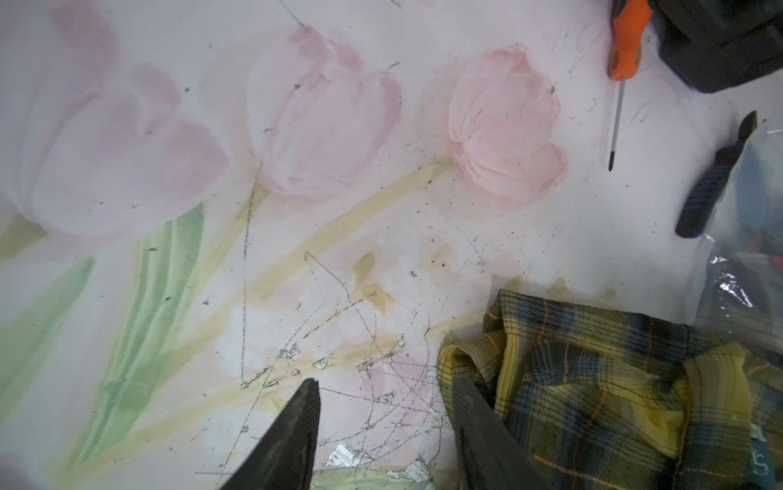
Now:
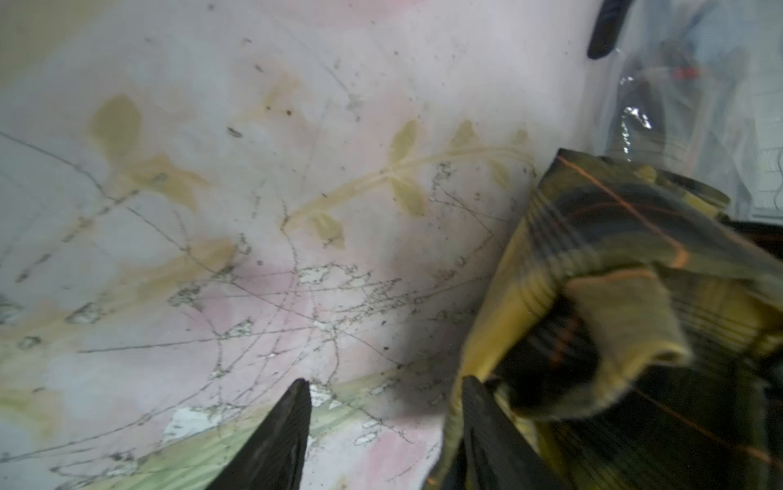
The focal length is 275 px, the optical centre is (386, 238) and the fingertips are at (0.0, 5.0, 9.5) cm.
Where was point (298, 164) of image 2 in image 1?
[442, 296]
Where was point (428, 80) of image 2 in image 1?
[533, 249]
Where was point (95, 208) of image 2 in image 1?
[343, 306]
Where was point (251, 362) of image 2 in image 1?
[386, 426]
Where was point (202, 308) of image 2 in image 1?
[371, 377]
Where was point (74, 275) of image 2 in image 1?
[324, 340]
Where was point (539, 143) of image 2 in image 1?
[626, 300]
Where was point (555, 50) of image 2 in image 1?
[641, 229]
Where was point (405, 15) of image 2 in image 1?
[522, 210]
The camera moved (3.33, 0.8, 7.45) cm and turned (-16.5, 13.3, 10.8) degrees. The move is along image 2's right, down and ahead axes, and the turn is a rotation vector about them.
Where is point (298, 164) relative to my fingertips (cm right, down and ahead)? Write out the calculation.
Match in image 1: (442, 296)
Lens distortion: small
Corrected for the turn = (442, 296) rotated by (16.5, -13.3, -10.8) degrees = (379, 211)
Disparity in x = 379 - 298 = 81 px
Pixels from centre = 379 - 386 = -7 px
Depth = (focal length × move right - pixels from centre × move ahead) / disparity = (275 × 3.33 - (-7) × 7.45) / 81 = (915.75 - (-52.15)) / 81 = 967.9 / 81 = 11.9 cm
Right of the camera ≈ -3.9 cm
Down from the camera ≈ -3.0 cm
From the fingertips = (right, down, depth) - fingertips = (-3.9, -3.0, 11.9) - (0.0, 5.0, 9.5) = (-3.9, -8.0, 2.4) cm
If I closed now, would that point be between the fingertips? no
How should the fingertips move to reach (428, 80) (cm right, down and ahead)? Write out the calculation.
Match in image 1: (533, 249)
Lens distortion: small, but non-square pixels can throw off triangulation
Depth ≈ 14.8 cm
Right of the camera ≈ 2.2 cm
Down from the camera ≈ -7.9 cm
From the fingertips = (right, down, depth) - fingertips = (2.2, -7.9, 14.8) - (0.0, 5.0, 9.5) = (2.2, -12.9, 5.3) cm
If I closed now, would that point be between the fingertips? no
